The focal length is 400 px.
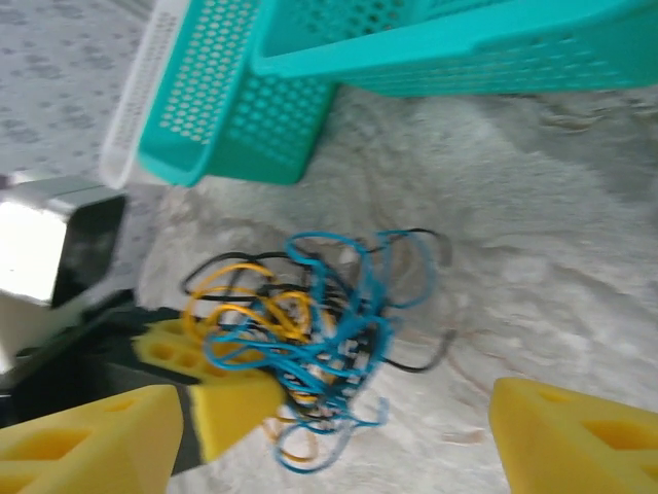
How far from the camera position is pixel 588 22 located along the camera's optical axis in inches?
4.23

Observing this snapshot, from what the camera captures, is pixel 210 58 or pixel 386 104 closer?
pixel 386 104

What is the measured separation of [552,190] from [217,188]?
16.97 inches

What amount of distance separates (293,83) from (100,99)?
1.775ft

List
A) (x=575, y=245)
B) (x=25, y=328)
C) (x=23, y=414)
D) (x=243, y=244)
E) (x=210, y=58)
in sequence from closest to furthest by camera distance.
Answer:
1. (x=23, y=414)
2. (x=25, y=328)
3. (x=575, y=245)
4. (x=243, y=244)
5. (x=210, y=58)

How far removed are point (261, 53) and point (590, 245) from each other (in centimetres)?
23.1

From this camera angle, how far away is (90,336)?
0.167 metres

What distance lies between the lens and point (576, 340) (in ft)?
0.590

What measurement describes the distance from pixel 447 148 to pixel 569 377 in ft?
0.503

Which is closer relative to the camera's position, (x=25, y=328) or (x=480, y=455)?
(x=25, y=328)

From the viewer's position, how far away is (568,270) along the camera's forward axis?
0.623 ft

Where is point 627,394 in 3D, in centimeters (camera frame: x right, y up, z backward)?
(12.1, -6.0, -16.1)

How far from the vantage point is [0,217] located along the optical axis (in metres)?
0.139

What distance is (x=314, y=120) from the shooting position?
1.223ft

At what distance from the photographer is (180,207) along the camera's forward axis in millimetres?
639

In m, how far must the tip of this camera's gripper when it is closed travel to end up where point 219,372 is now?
0.085

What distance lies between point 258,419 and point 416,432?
106mm

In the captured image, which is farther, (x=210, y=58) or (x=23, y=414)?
(x=210, y=58)

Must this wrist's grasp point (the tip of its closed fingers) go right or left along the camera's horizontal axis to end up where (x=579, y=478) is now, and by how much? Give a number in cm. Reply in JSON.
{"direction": "right", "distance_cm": 3.8}

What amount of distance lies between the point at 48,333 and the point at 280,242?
0.764 feet

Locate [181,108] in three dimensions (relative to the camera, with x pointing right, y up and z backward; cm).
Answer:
(-18.7, 17.4, -50.2)

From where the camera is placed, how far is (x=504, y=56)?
17.1cm

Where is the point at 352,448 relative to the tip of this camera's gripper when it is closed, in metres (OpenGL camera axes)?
(0.013, -0.094, -0.165)

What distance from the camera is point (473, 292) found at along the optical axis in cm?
22.4

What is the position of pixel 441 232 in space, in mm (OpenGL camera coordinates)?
(69, 10, -251)

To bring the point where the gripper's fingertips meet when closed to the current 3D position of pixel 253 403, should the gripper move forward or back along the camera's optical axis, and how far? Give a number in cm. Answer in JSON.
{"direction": "forward", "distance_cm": 6.9}

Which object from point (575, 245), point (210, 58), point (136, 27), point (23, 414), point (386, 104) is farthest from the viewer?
point (136, 27)
